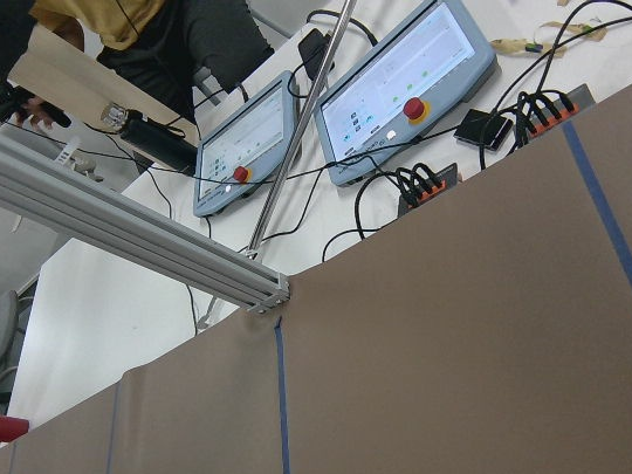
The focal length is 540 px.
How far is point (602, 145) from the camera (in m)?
0.486
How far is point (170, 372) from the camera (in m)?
0.834
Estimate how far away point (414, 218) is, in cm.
60.7
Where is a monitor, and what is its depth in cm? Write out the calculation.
Pixel: (435, 59)
Opposite edges: (327, 158), (475, 24)
Span in pixels = sqrt((475 - 327)^2 + (158 - 24)^2) = 200 px
Actual span: about 29.0 cm
Distance from the camera = focal length * actual span / span in pixels = 540 * 29.0 / 200 = 78.3 cm
